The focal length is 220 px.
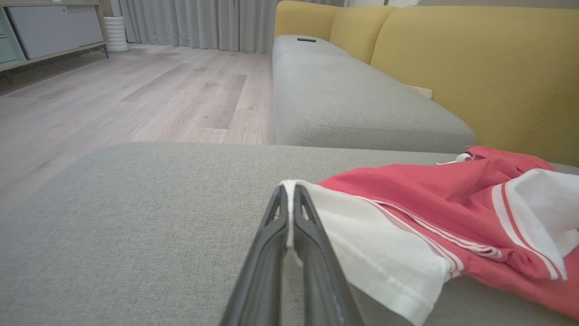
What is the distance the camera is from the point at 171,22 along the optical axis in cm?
297.1

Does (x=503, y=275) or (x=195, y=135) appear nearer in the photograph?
(x=503, y=275)

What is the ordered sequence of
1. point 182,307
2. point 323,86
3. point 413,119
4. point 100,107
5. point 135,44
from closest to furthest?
point 182,307
point 413,119
point 323,86
point 100,107
point 135,44

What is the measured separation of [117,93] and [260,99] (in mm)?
959

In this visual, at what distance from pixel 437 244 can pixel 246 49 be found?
145.62 inches

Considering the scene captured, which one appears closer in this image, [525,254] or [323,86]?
[525,254]

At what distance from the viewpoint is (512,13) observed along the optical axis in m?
0.621

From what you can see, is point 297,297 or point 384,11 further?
point 384,11

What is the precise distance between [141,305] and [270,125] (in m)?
1.188

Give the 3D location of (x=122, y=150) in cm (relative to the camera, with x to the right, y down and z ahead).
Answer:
(-25.8, -3.5, 33.5)

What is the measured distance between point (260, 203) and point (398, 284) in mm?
157

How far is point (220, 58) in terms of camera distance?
8.961 feet

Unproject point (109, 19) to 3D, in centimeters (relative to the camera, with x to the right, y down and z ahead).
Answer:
(-191.9, -163.4, 223.8)

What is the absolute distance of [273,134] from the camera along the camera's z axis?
1193 millimetres

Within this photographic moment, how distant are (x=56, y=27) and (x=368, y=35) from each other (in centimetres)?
233.8

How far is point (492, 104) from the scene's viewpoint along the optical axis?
634 millimetres

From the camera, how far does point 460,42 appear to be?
0.762 m

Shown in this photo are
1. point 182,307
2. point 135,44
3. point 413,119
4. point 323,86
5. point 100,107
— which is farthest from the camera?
point 135,44

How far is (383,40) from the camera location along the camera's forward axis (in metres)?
1.311

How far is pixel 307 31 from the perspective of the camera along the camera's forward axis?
2.416 m

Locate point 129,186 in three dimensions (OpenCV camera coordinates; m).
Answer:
(-0.189, 0.016, 0.257)

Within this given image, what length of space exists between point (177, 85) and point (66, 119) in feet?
2.577

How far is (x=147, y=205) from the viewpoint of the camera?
0.232 meters
